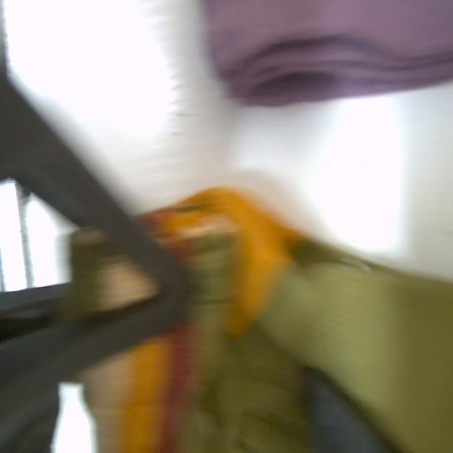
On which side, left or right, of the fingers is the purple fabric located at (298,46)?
Right.

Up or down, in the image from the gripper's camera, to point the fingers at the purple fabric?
Up.

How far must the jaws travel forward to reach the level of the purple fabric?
2.4 cm.

